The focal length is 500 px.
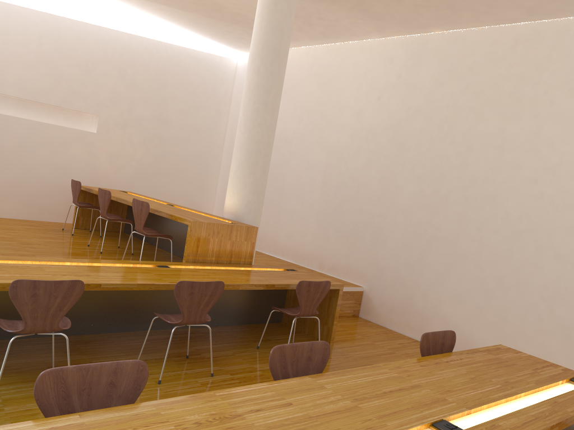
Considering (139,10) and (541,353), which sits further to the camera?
(139,10)

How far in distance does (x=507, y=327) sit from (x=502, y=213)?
110cm

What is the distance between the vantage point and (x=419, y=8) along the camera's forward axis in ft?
16.9

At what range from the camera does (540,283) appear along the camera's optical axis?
181 inches

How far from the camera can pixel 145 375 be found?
1.83m

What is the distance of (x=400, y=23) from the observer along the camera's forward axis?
568cm

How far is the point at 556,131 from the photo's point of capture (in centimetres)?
461

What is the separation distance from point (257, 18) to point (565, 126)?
3255mm

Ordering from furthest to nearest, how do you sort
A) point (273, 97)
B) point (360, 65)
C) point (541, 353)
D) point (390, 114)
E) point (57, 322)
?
point (360, 65) > point (390, 114) > point (273, 97) > point (541, 353) > point (57, 322)

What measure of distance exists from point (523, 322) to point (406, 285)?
1.34 metres

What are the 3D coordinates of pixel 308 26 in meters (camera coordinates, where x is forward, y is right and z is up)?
(6.45, 0.28, 2.45)

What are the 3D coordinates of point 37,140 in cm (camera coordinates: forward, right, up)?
(689, -345, 104)

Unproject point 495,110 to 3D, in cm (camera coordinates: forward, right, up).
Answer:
(508, 213, 107)

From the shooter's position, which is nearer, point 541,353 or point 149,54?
point 541,353

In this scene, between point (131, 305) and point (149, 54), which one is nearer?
point (131, 305)

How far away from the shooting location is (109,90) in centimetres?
741

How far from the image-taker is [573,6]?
4.39 metres

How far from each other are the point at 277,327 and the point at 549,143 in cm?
315

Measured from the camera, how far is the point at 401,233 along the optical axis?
19.0ft

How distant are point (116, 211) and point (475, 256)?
4916 mm

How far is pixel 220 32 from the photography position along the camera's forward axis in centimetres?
751

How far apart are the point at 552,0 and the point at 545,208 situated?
6.05 ft

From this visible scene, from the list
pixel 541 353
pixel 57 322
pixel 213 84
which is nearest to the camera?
pixel 57 322
